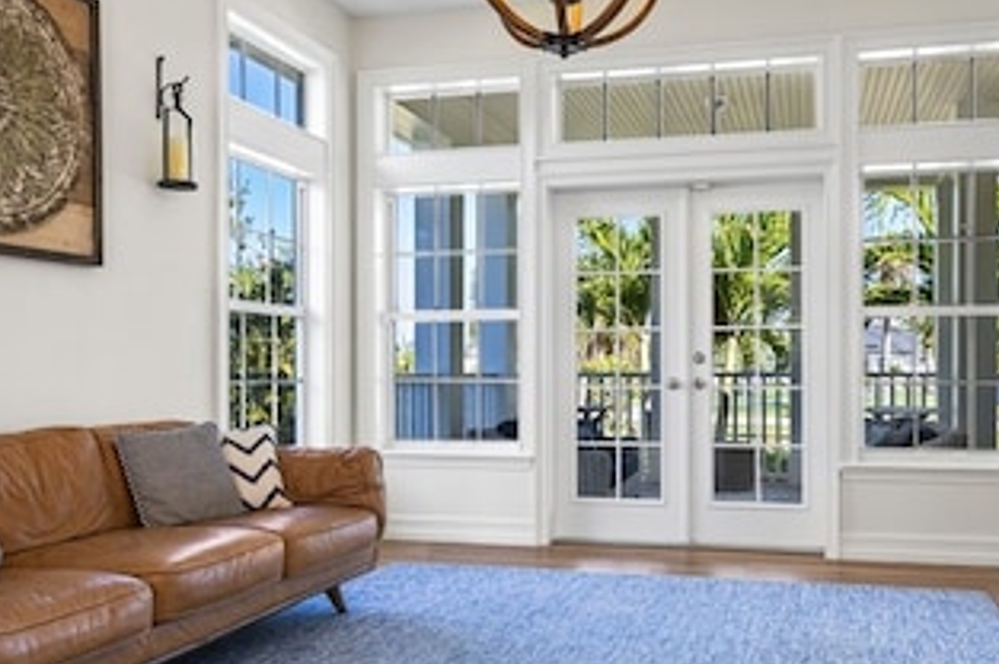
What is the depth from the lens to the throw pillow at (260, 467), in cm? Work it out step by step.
Edges: (246, 427), (263, 510)
Physical size across the view ≈ 33.9 cm
Apparent size = √((263 - 246)² + (510 - 427)²) = 85 px
Focal length ≈ 970 px
Depth = focal length × physical size / apparent size = 970 × 33.9 / 85 = 386.9 cm
